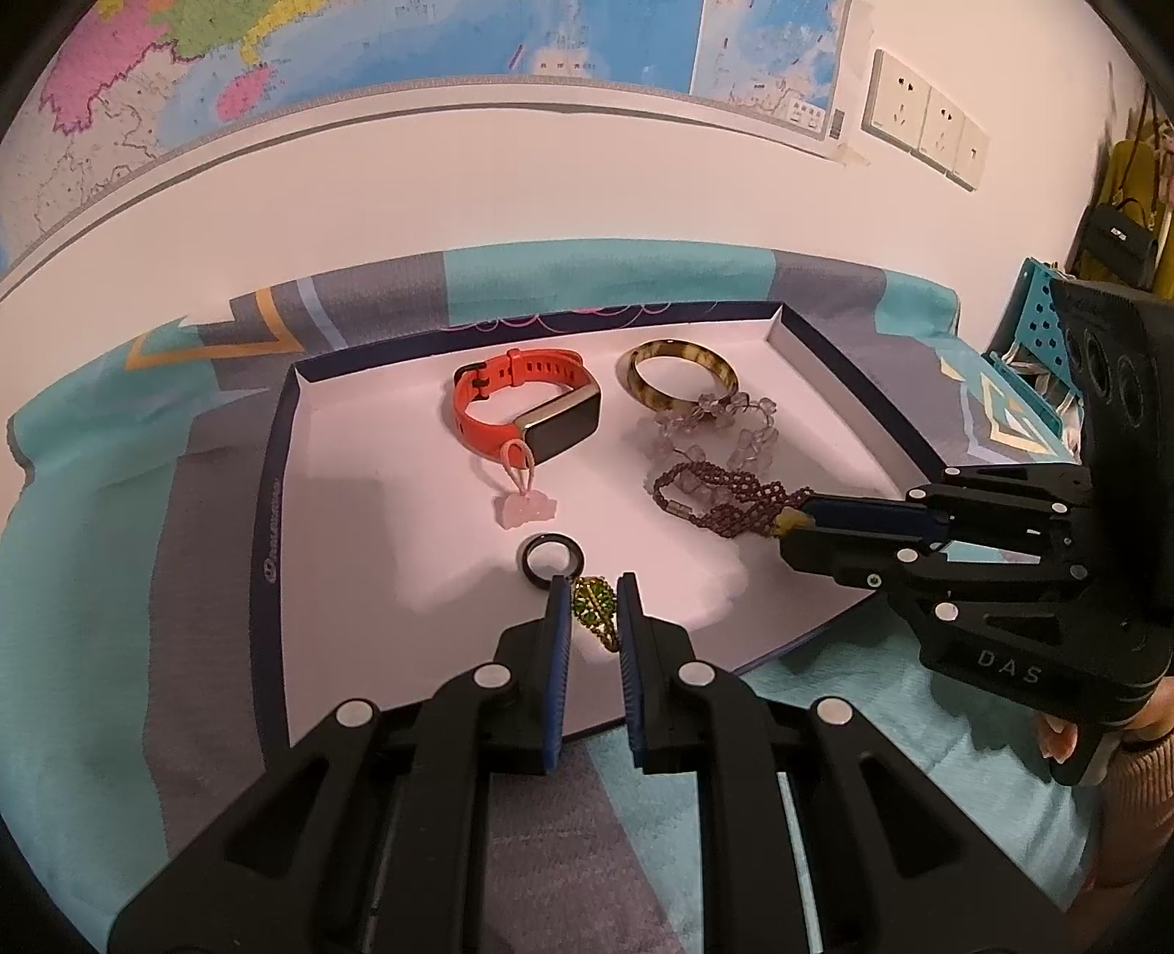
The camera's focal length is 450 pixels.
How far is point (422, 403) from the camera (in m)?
0.206
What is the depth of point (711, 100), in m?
0.219
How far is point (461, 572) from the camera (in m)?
0.152
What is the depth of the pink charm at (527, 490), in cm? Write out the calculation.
Physical size ≈ 2.8 cm
Edge pixels: (527, 521), (529, 448)
Size in pixels = sqrt((529 - 527)^2 + (521 - 448)^2) = 73 px
Distance = focal length * physical size / size in pixels = 450 * 2.8 / 73 = 17.3 cm
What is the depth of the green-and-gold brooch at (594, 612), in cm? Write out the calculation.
Physical size ≈ 1.8 cm
Edge pixels: (592, 576), (596, 638)
Size in pixels = sqrt((596 - 592)^2 + (638 - 576)^2) = 62 px
Distance = focal length * physical size / size in pixels = 450 * 1.8 / 62 = 13.1 cm
